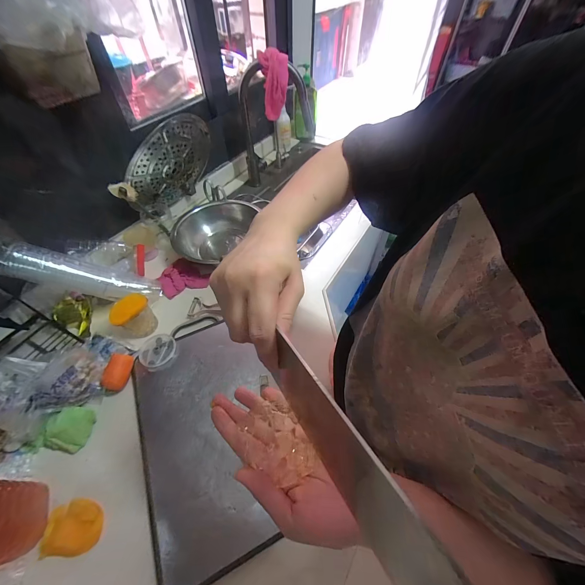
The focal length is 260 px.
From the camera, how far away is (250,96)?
1093mm

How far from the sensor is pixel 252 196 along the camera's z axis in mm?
1063

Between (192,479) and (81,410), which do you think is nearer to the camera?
(192,479)

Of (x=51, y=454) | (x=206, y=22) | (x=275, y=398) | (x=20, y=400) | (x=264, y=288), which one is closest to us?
(x=264, y=288)

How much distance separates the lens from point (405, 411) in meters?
0.281

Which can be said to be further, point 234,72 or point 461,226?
point 234,72

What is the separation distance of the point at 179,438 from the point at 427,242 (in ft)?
1.793

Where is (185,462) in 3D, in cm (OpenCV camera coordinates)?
(-20.0, 31.8, 49.2)

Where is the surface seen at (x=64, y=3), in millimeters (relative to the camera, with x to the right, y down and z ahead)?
(-411, -521, 474)

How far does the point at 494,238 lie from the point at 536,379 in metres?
0.109

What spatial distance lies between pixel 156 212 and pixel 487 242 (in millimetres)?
875

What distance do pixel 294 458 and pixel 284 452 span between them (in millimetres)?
10

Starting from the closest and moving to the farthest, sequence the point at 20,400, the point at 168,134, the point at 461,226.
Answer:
1. the point at 461,226
2. the point at 20,400
3. the point at 168,134

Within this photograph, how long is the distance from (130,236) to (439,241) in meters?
0.840

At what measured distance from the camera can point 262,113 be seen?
1.169 metres

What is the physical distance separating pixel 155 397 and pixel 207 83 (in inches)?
42.59

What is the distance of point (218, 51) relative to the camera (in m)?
0.882

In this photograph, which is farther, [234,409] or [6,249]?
[6,249]

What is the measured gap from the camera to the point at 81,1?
0.494m

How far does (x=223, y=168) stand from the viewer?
1073 millimetres

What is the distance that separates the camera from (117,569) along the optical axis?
1.338ft

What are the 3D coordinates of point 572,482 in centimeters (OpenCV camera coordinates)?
(17.3, 11.7, 16.2)

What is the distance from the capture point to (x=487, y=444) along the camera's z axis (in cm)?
19.6
